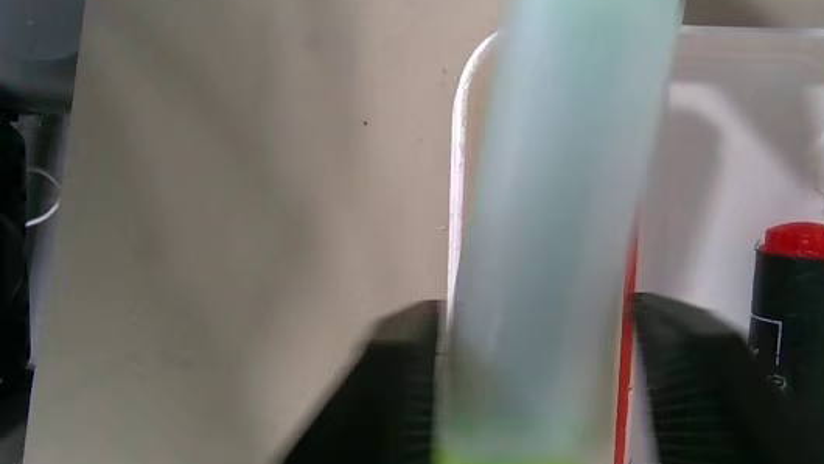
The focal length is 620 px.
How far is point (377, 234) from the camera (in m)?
0.148
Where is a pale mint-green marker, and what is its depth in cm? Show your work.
Location: (552, 201)
Edges: (459, 268), (620, 298)
Span in the image = √((620 - 459)² + (298 - 268)²) = 164 px
Physical span ≈ 2.5 cm
Depth = focal length · physical span / span in the image = 620 · 2.5 / 164 = 9.5 cm
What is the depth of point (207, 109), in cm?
14.5
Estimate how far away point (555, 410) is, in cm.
9.4
